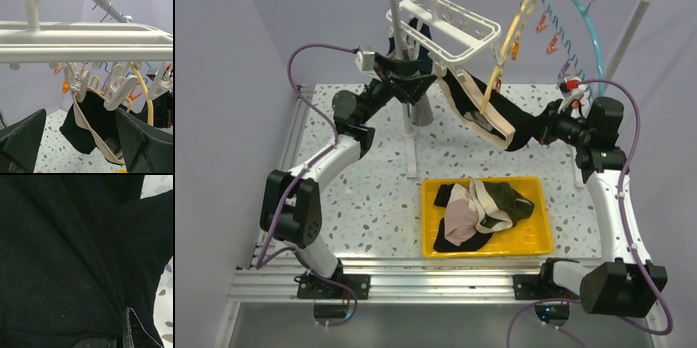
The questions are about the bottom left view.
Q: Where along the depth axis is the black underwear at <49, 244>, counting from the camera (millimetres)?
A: 145mm.
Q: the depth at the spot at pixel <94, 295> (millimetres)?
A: 134mm.
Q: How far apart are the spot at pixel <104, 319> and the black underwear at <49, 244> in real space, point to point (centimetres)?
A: 4.5cm.
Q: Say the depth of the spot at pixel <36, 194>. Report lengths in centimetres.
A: 15.1cm.
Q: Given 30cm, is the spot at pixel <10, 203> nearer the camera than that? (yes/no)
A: Yes.
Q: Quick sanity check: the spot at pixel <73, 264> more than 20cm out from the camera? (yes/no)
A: No.
